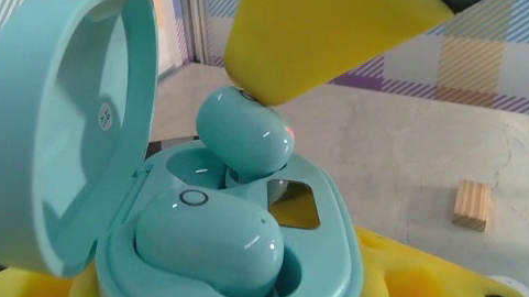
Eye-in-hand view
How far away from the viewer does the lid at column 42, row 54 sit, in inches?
Somewhere near 1.7 in.
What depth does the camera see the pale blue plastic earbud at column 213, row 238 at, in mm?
55 mm or so.
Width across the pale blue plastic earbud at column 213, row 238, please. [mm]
Close to 12 mm.
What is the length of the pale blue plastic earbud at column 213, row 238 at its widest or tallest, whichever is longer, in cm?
Around 2.0 cm, longest side.
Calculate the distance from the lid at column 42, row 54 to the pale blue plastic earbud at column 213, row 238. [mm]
About 30 mm apart.
